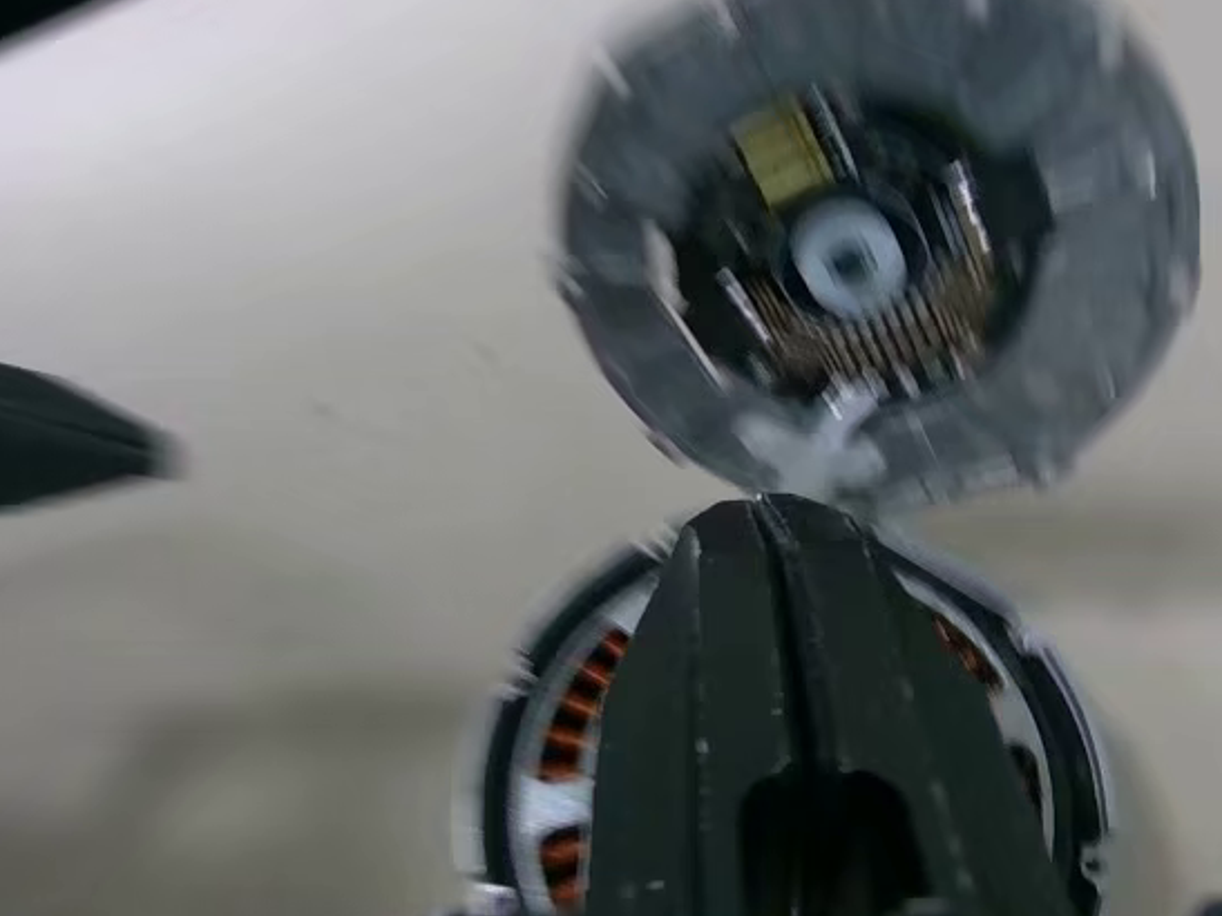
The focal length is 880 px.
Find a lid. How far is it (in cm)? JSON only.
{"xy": [879, 255], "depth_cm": 10.3}
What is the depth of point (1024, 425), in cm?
11.5
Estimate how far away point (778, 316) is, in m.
0.109
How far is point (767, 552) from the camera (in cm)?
8.3
